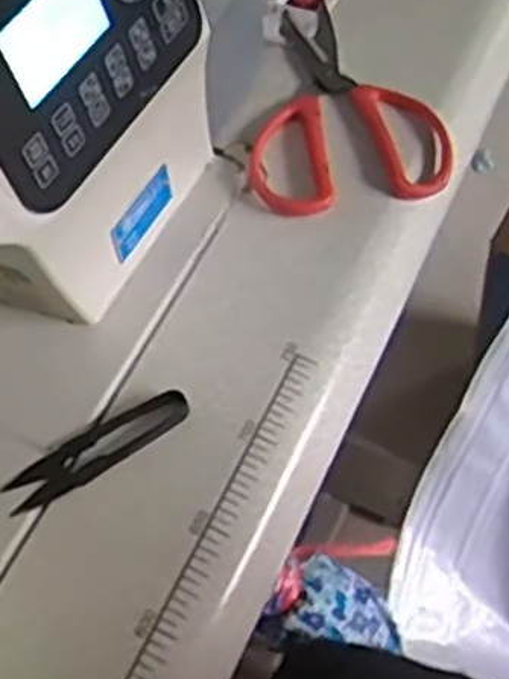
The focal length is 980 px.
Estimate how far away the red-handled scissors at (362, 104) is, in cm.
63.0
